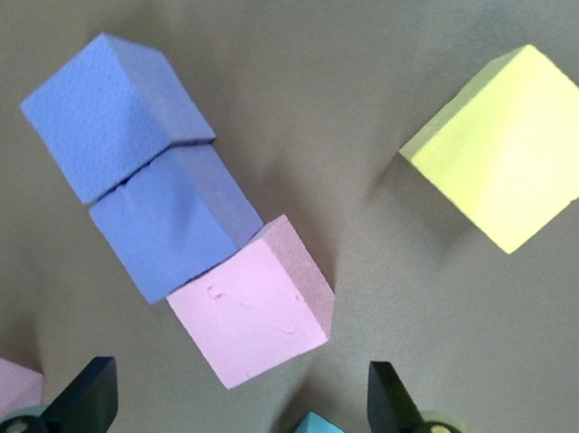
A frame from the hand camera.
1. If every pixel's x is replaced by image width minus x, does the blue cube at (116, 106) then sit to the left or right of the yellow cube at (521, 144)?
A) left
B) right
B
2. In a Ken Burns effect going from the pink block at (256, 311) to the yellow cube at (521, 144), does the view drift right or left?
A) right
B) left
A
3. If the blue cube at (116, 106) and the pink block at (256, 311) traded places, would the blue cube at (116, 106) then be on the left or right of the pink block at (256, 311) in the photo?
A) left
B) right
B
